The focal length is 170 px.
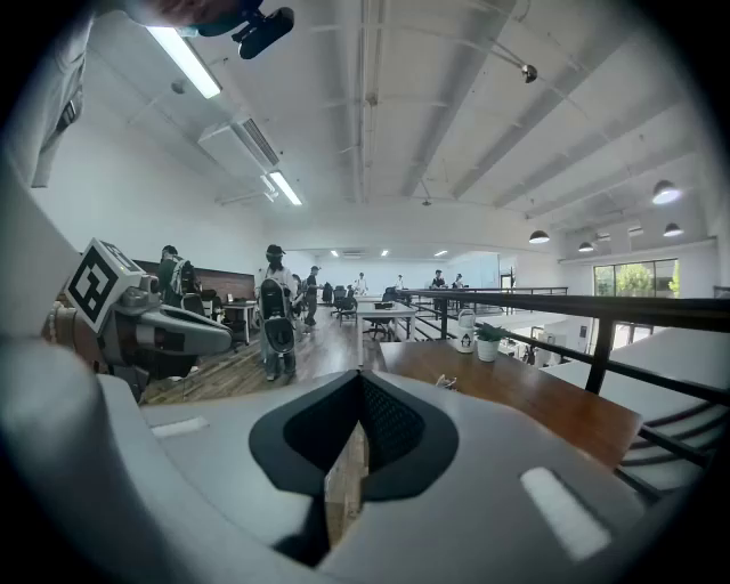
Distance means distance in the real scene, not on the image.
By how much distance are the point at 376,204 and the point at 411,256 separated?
5.228 ft

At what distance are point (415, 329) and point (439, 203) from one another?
10.831 feet

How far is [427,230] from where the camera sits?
4.05 meters

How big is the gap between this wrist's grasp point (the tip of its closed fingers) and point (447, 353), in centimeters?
81.9

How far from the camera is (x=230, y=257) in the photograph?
322.0cm

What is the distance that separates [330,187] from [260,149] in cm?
211.3

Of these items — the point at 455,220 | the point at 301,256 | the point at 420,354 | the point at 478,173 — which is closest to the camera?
the point at 420,354

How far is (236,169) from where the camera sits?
7.279 ft

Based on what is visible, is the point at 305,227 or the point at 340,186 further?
the point at 305,227

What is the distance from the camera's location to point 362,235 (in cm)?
421.1

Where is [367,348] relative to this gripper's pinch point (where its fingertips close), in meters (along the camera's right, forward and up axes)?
(0.108, 2.756, -0.980)

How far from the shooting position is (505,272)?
14.074ft

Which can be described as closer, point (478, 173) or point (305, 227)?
point (478, 173)

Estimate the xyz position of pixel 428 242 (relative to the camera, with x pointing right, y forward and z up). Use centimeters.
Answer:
(165.1, 407.3, 113.9)

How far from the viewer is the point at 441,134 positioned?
6.579ft

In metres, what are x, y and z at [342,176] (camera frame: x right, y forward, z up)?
(-0.402, 3.255, 2.352)

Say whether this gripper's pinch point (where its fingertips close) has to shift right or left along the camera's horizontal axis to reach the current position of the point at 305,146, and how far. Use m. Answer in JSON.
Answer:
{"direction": "left", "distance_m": 0.948}

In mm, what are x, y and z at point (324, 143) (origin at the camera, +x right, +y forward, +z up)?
(-618, 2336, 2400)

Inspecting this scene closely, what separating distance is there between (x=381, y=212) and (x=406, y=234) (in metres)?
0.82

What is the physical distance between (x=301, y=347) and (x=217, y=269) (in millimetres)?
2307

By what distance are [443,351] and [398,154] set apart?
3.35 m

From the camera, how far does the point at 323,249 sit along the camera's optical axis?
437.4cm

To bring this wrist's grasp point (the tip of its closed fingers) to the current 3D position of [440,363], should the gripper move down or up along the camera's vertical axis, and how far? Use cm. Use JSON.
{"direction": "down", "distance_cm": 26.2}

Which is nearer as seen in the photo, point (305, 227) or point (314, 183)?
point (314, 183)

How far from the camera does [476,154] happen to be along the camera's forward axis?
243.4 centimetres

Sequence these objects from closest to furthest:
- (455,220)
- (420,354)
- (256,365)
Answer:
(420,354)
(256,365)
(455,220)

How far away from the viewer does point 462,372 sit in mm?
554
